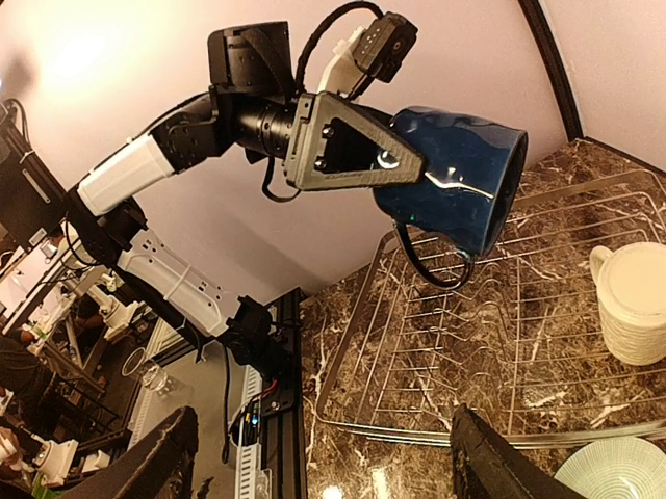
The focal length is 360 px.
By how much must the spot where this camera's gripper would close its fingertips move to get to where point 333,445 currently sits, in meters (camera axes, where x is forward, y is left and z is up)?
(0.338, -0.014, -0.211)

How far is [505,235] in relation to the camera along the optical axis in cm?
54.0

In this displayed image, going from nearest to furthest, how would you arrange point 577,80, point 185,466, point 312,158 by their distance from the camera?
point 185,466 < point 312,158 < point 577,80

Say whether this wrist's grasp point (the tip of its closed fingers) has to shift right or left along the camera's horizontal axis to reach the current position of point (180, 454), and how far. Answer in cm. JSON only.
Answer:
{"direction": "left", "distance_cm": 3.9}

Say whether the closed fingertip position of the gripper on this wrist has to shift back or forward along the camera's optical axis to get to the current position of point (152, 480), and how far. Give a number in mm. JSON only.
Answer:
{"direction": "back", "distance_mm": 30}

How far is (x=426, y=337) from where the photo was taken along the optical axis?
19.19 inches

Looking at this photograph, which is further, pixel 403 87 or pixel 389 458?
pixel 403 87

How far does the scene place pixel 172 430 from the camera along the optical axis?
0.077 metres

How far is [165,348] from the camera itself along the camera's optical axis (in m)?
0.926

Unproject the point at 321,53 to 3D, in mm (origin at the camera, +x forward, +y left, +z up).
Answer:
(554, 4, 340)

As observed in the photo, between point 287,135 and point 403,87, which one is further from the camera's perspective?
point 403,87

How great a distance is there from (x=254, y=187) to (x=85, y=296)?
3114 mm

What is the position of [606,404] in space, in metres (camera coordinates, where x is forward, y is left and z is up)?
(0.264, -0.293, -0.160)

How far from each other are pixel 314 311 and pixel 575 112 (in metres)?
0.702

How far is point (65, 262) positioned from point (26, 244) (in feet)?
0.388

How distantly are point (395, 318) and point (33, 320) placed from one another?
366.3cm

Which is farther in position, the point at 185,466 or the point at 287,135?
the point at 287,135

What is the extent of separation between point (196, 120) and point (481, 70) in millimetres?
554

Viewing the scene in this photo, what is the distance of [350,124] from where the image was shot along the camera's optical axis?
0.207m

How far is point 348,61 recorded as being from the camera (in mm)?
248

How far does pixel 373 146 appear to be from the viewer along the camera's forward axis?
8.79 inches

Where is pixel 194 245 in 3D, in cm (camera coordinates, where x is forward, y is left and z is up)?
(71.9, 27.2, 0.9)

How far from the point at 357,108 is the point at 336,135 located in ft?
0.071

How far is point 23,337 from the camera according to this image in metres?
2.338

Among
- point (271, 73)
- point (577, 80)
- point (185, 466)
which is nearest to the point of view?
point (185, 466)

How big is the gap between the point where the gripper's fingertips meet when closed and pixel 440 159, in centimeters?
15.8

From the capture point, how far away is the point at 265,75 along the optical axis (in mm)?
273
